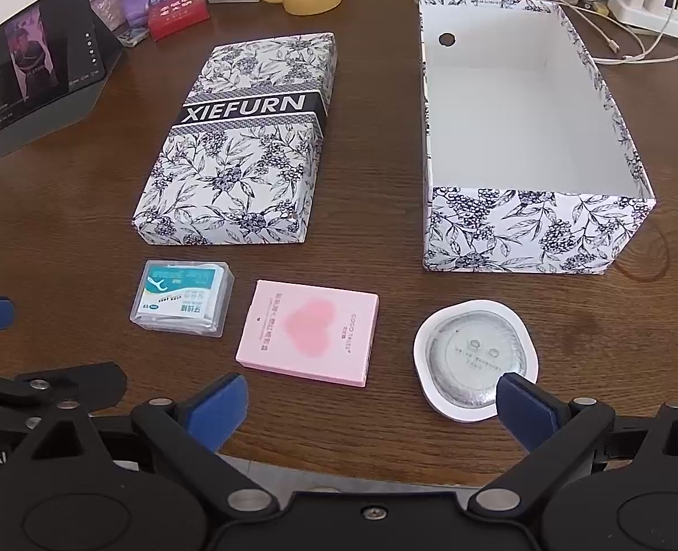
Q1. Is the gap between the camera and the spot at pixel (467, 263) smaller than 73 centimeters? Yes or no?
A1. Yes.

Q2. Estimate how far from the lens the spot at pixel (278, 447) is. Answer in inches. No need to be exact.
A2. 11 inches.

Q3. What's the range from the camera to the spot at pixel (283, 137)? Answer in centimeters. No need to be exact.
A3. 36 centimeters.

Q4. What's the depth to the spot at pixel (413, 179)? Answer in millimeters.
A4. 364 millimeters.

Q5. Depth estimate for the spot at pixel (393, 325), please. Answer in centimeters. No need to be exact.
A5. 31 centimeters.

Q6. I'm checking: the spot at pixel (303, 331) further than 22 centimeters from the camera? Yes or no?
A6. Yes.

